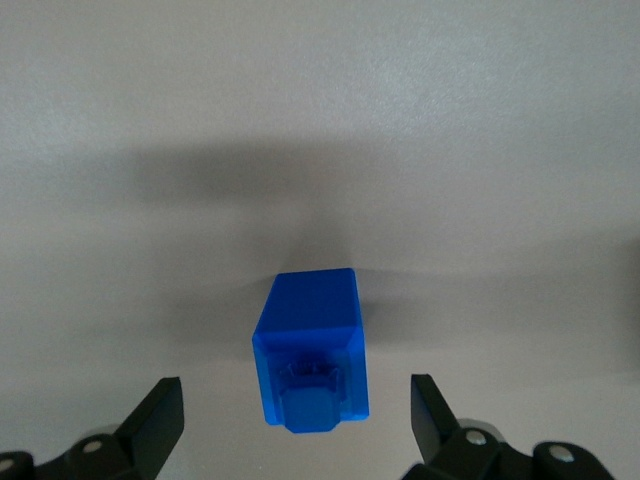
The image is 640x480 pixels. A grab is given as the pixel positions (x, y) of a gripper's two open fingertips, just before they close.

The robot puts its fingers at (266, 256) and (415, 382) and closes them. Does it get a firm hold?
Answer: No

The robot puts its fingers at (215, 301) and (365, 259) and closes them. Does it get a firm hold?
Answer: No

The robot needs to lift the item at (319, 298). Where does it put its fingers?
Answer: [[238, 361], [388, 349]]

